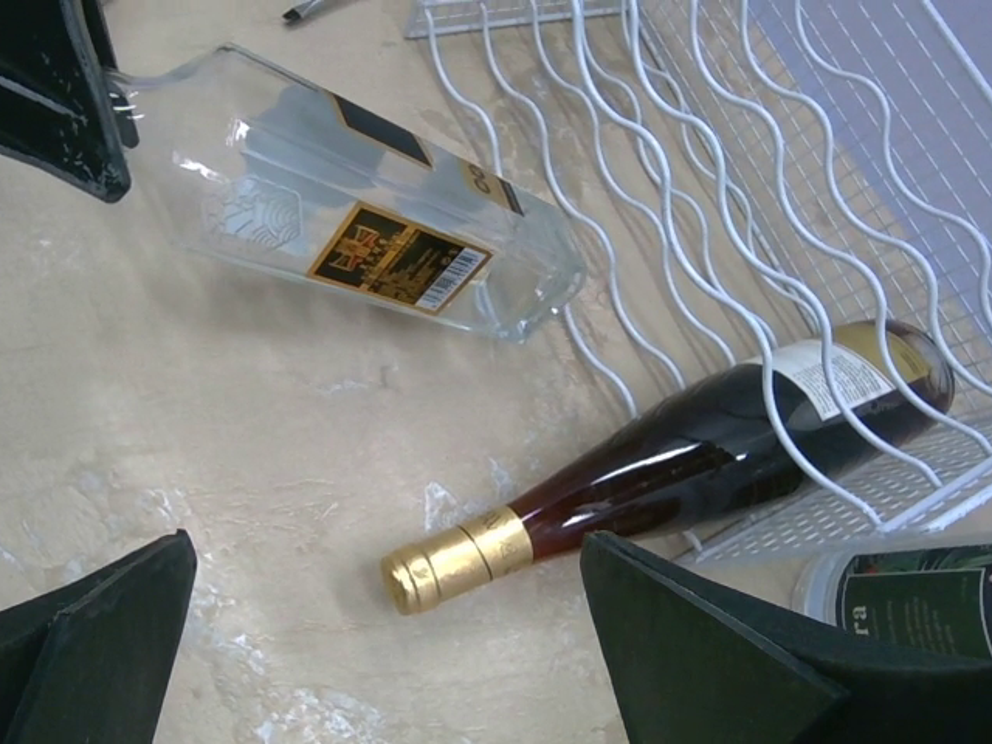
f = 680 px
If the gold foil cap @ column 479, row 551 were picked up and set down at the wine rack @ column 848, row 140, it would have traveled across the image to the right.
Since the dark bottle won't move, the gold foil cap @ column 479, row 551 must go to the right in the image to meet it.
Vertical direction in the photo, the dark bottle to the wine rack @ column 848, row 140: up.
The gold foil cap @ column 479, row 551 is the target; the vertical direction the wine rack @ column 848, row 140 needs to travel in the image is down.
